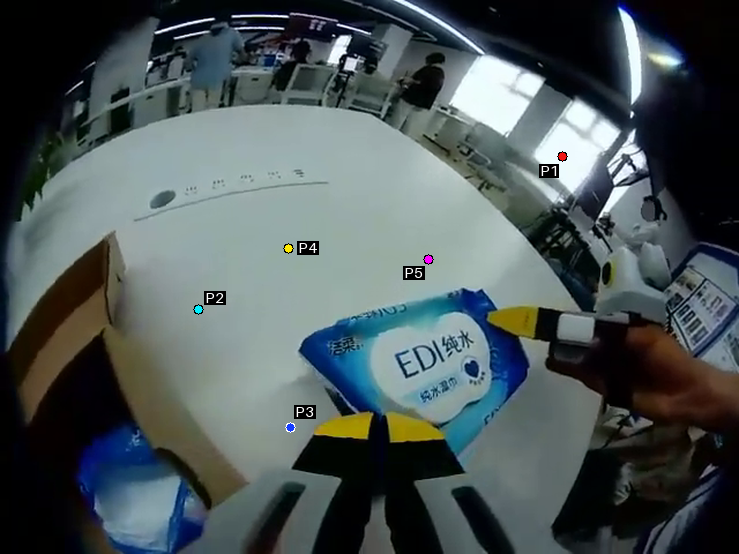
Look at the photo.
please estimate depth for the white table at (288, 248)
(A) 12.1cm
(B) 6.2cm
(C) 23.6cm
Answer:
C
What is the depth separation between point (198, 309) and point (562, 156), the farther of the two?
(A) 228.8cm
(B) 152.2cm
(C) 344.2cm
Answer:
A
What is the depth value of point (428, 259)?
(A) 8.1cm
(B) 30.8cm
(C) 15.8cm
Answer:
B
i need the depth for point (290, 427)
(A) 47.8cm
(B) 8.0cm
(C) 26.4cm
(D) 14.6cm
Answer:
D
